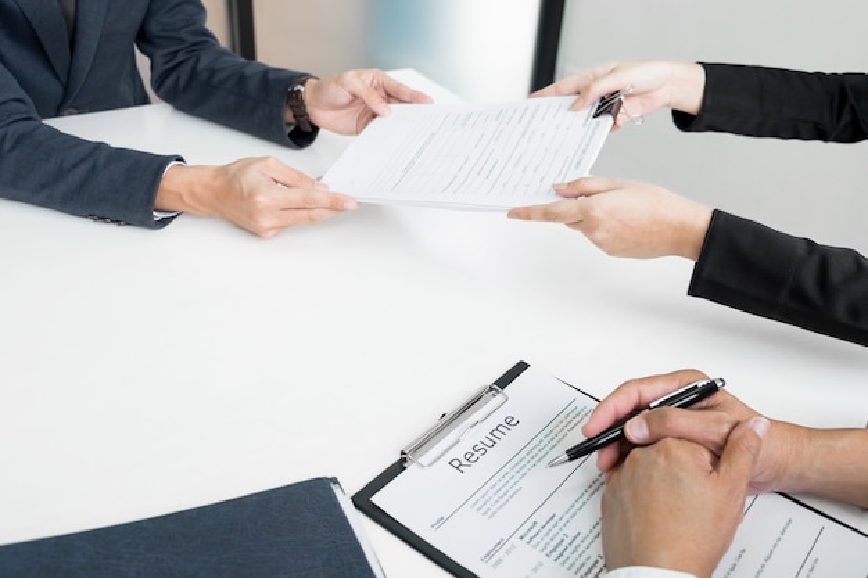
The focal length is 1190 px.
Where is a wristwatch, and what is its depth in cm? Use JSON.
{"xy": [300, 104], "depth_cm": 134.2}
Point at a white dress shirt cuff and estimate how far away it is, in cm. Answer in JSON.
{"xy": [168, 212], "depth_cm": 118.4}
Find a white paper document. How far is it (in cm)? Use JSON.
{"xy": [472, 153], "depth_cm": 115.8}
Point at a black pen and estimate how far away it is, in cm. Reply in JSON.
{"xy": [619, 428], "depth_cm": 88.9}
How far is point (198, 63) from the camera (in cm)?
143.1
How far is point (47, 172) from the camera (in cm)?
117.3
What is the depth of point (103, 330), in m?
1.02
